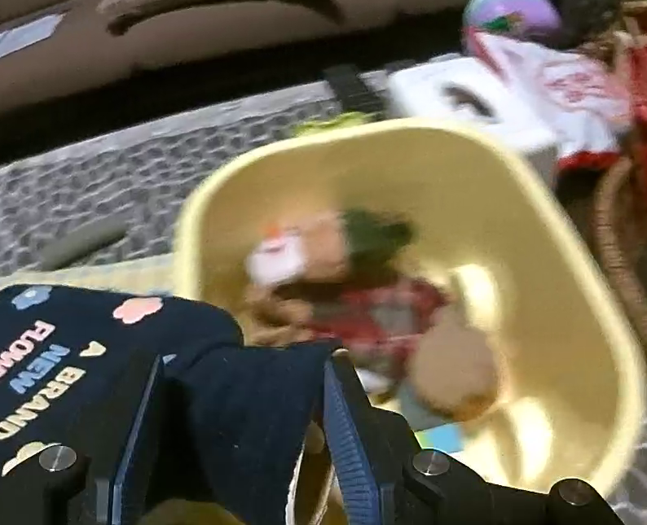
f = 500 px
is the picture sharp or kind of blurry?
it's fairly blurry, especially the toys and the background.
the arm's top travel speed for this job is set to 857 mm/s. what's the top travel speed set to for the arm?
857 mm/s
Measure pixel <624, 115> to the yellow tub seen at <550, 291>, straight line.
0.328 m
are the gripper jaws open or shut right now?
open, with dark fabric between them
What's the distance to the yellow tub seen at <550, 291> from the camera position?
0.262 m
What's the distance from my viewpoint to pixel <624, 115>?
0.458 m
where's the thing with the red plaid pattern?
it's inside the yellow tub, among some other soft-looking items.
